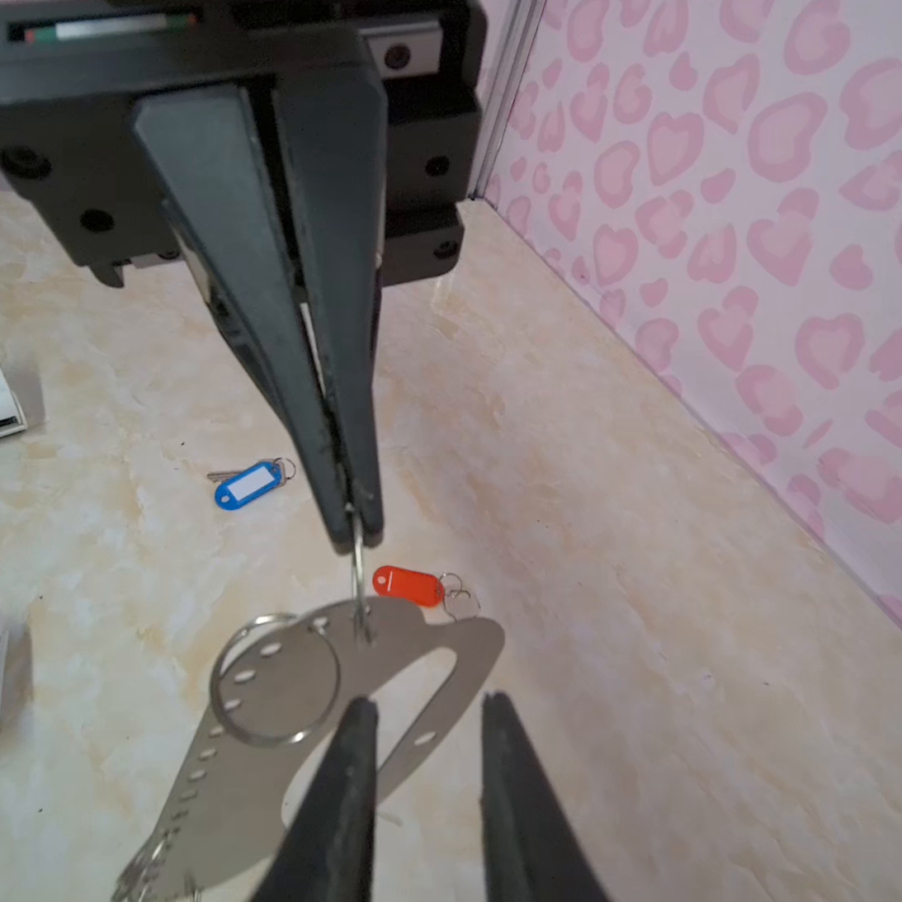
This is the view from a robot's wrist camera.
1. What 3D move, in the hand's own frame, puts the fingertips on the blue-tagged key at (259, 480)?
left: 0.118 m, down: 0.137 m, forward: 0.277 m
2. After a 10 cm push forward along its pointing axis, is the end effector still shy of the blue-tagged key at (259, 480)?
yes
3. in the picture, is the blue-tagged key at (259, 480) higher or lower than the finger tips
higher
